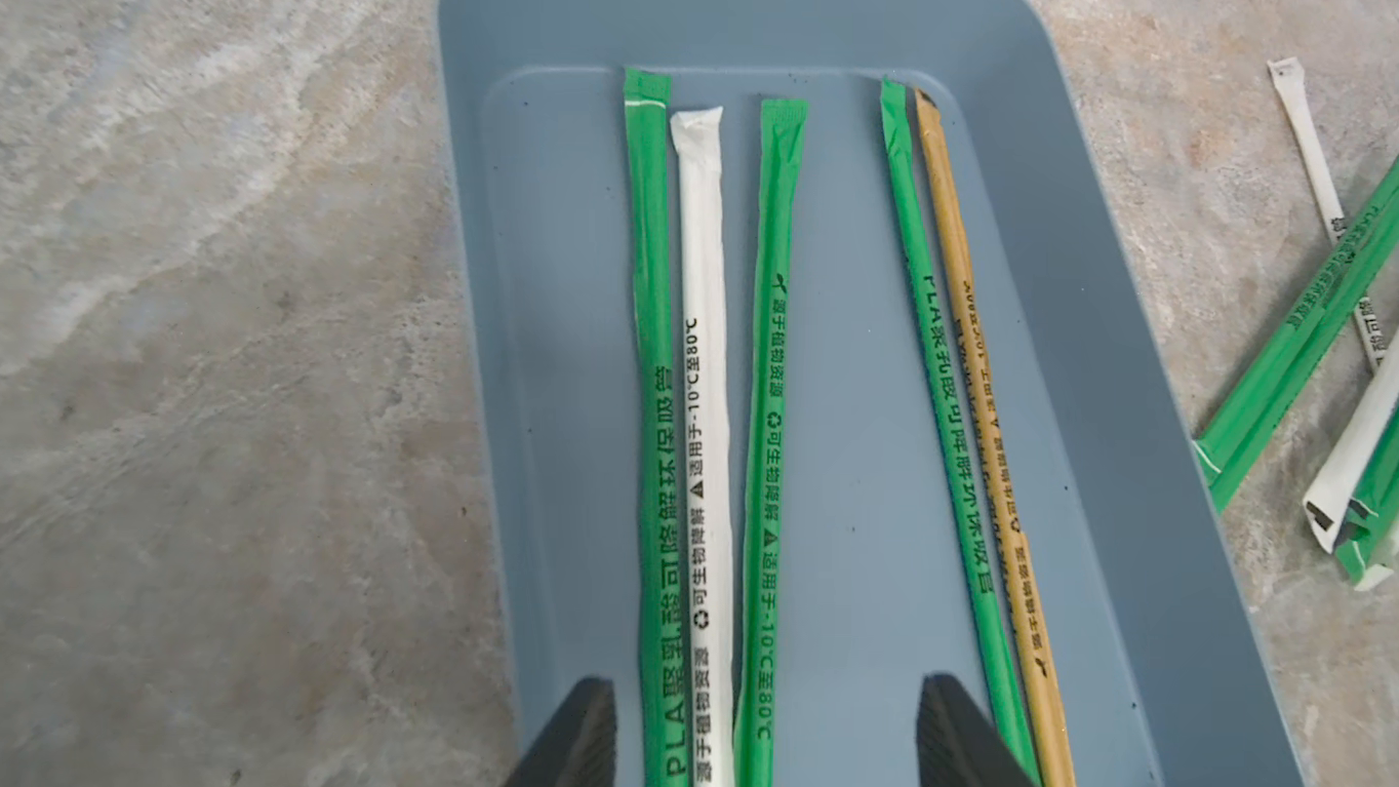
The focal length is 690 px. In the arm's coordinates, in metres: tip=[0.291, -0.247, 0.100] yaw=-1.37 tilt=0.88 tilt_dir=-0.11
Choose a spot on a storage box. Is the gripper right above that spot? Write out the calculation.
Storage box: at (1103, 345)
Spot straight below the gripper: (663, 650)
Error right in the image ≈ 0.128 m
Error up in the image ≈ 0.077 m
Image right, in the arm's axes = (cos(yaw), sin(yaw)) = (cos(-1.37), sin(-1.37)) = (0.199, -0.980)
Image up, in the arm's axes = (-sin(yaw), cos(yaw)) = (0.980, 0.199)
Move = error right × image right + error up × image up = 0.128 × (0.199, -0.980) + 0.077 × (0.980, 0.199) = (0.101, -0.110) m
New position = tip + move = (0.291, -0.247) + (0.101, -0.110) = (0.392, -0.357) m
Distance to move = √(0.101² + (-0.110)²) = 0.149 m
Lined up (within 0.02 m)? 0.149 ≥ 0.02, so no
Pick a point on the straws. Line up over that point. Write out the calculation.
Straws: at (1315, 322)
Spot straight below the gripper: (663, 650)
Error right in the image ≈ 0.266 m
Error up in the image ≈ 0.106 m
Image right, in the arm's axes = (cos(yaw), sin(yaw)) = (cos(-1.37), sin(-1.37)) = (0.199, -0.980)
Image up, in the arm's axes = (-sin(yaw), cos(yaw)) = (0.980, 0.199)
Move = error right × image right + error up × image up = 0.266 × (0.199, -0.980) + 0.106 × (0.980, 0.199) = (0.157, -0.240) m
New position = tip + move = (0.291, -0.247) + (0.157, -0.240) = (0.448, -0.487) m
Distance to move = √(0.157² + (-0.240)²) = 0.287 m
Lined up already (within 0.02 m)? 0.287 ≥ 0.02, so no
